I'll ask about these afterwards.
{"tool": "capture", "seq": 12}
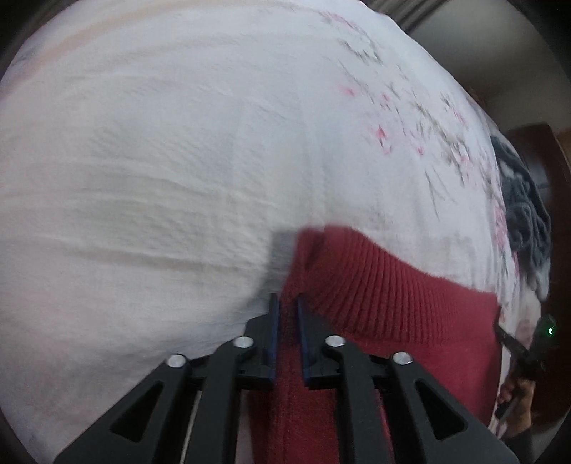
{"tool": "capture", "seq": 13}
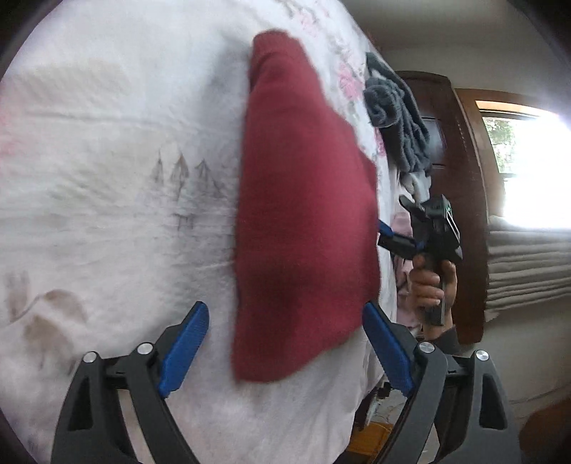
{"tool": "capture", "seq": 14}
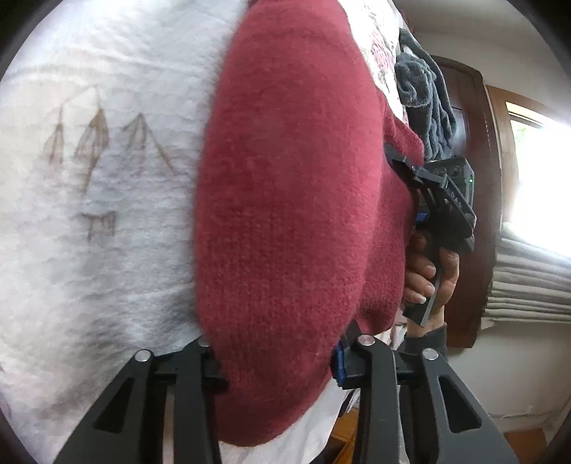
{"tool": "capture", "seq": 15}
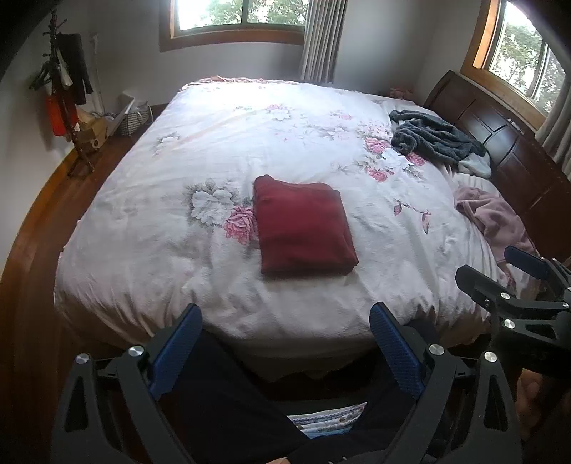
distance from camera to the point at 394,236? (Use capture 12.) Roughly 0.173 meters.
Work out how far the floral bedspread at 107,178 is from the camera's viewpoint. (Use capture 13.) 0.072 meters.
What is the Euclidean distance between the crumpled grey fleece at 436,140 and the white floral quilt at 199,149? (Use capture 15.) Looks like 1.137 meters.
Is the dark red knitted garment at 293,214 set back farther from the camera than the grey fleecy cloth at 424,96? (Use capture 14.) no
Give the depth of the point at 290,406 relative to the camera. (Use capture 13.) Roughly 0.190 meters.
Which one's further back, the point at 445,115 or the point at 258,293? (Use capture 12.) The farther one is the point at 445,115.
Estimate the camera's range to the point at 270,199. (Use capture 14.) Estimated at 0.074 meters.
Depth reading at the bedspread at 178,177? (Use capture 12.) It's roughly 0.109 meters from the lens.
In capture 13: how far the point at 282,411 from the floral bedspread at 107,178 They're about 0.244 meters apart.
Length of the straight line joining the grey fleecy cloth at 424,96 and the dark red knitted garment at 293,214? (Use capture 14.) ~0.609 meters
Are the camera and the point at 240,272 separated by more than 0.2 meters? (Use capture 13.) no
